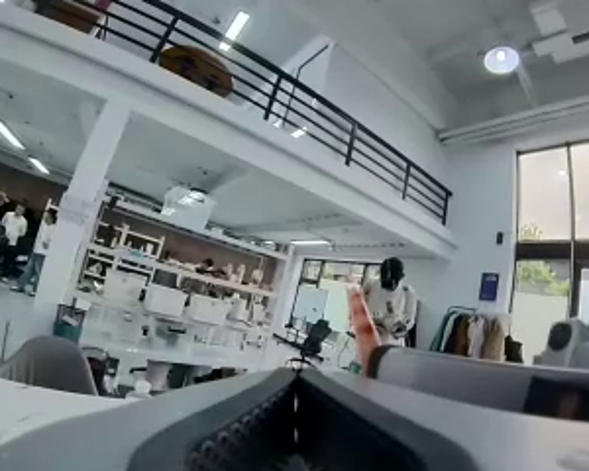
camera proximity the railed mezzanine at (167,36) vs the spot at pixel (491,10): the railed mezzanine at (167,36)
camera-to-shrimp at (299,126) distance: shrimp not visible
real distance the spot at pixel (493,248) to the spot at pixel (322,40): 4.65 m
